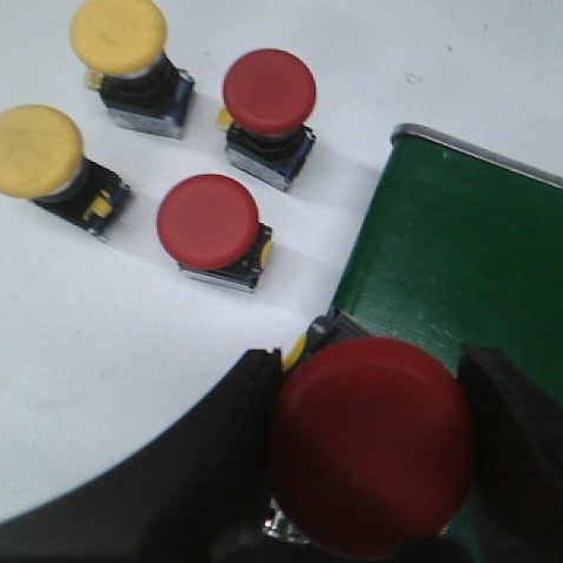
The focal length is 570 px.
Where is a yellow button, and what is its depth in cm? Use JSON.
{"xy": [36, 141], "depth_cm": 22.1}
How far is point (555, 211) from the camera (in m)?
0.242
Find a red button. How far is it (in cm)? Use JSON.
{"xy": [209, 225], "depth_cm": 21.9}
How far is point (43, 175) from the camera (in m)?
0.218
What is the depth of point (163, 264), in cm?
28.8
